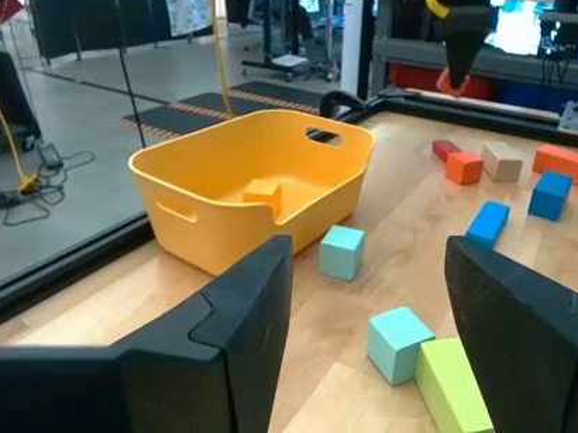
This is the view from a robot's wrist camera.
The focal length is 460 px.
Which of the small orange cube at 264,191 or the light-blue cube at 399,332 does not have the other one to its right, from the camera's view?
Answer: The light-blue cube
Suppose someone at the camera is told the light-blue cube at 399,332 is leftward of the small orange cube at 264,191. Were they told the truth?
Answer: No
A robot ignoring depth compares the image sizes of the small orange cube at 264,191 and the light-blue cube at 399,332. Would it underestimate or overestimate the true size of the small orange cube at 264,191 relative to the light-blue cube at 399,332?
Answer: Underestimate
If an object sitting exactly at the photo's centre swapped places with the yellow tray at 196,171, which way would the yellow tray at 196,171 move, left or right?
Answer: Right
